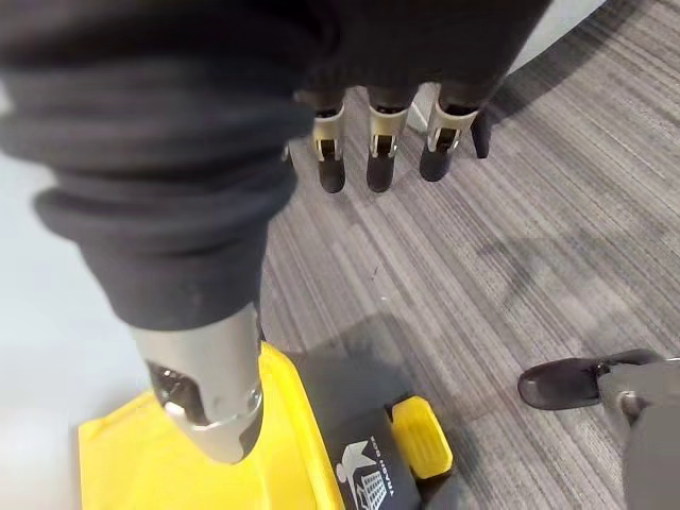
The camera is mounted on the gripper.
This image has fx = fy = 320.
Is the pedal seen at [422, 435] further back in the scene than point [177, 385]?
Yes

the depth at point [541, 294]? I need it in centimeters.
54.3 centimeters

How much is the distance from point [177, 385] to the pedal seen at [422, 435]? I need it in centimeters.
56.3 centimeters

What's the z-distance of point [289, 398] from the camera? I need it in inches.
10.2 inches

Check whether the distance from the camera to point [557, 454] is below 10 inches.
No

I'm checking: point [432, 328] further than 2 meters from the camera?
No

